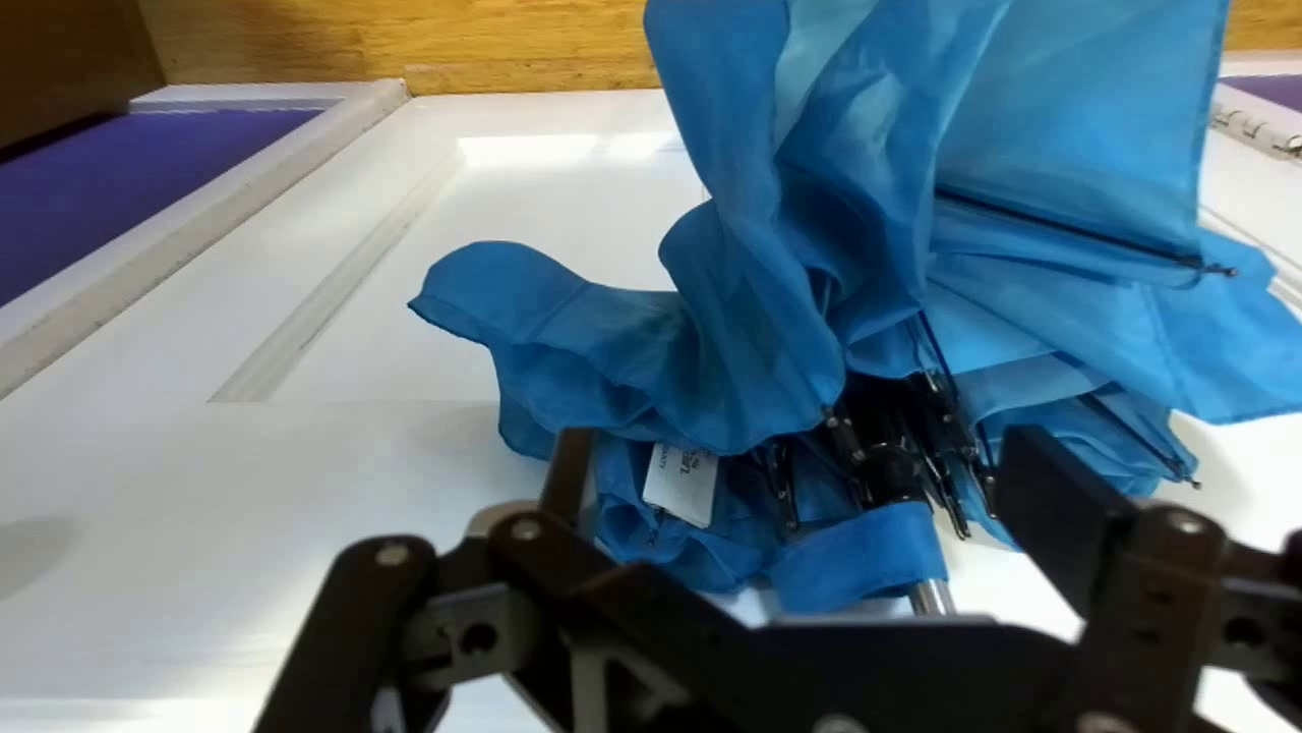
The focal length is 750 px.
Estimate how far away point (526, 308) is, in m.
0.309
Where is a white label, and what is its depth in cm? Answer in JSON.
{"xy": [681, 484], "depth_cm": 28.5}
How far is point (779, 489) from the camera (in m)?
0.274
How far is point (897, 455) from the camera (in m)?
0.261
